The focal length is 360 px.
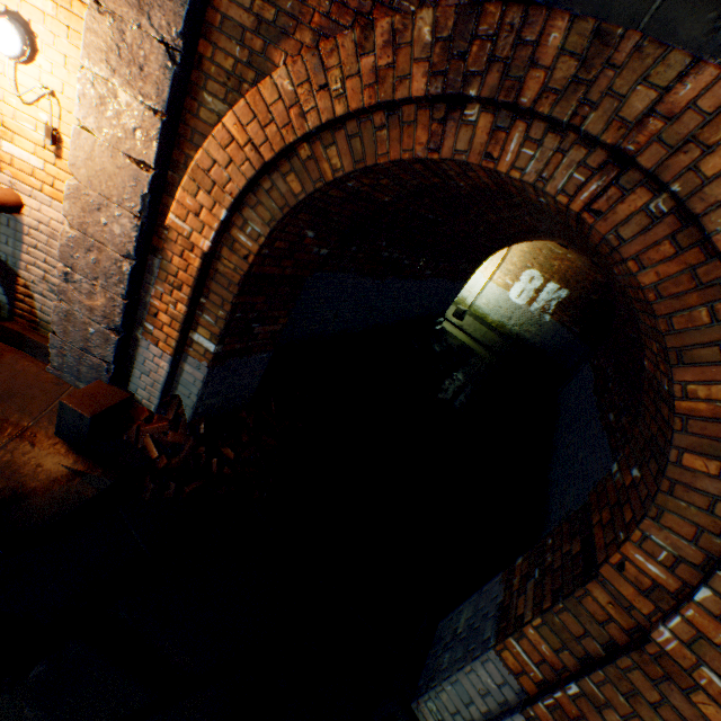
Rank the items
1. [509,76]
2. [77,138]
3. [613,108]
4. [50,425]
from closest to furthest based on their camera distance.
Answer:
[613,108] < [509,76] < [77,138] < [50,425]

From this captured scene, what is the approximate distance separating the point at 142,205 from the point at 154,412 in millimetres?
2015

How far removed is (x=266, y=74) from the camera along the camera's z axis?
2463 mm

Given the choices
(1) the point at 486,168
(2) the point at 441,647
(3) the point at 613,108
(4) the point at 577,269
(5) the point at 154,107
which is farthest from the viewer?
(4) the point at 577,269

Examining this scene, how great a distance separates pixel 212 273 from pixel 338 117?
1.64 metres

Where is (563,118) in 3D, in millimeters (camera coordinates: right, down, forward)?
(1020, -1212, 1808)

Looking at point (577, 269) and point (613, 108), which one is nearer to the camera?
point (613, 108)

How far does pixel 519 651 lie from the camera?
2.38 m

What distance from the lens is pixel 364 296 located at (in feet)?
22.5

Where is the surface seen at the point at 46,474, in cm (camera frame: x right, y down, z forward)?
(-282, 103, 324)

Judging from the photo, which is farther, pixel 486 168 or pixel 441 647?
pixel 441 647

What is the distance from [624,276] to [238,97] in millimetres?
2851

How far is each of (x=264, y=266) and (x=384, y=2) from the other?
1.91 m

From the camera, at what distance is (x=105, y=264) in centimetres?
310

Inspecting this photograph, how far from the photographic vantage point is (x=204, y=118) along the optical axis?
8.77 feet

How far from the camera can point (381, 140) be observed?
92.7 inches

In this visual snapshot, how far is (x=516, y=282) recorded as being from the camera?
52.0 feet

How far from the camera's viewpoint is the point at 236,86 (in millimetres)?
2543

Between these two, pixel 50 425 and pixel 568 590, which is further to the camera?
pixel 50 425

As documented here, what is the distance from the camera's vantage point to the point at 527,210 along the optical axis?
7.13 meters

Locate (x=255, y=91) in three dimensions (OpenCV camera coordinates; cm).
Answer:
(-69, -177, 238)

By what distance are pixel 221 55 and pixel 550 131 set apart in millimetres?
2238

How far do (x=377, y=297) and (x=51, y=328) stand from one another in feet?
17.0
